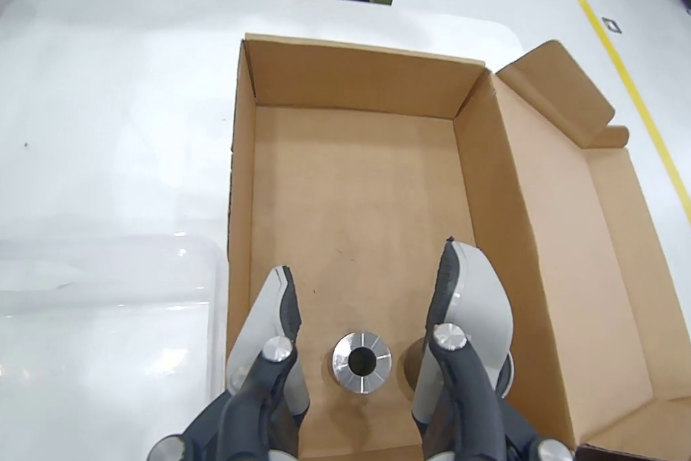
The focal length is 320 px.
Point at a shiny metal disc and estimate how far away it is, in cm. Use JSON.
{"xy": [362, 360], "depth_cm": 20.9}
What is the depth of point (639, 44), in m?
1.741
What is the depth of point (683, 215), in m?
1.363
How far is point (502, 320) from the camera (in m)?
0.097
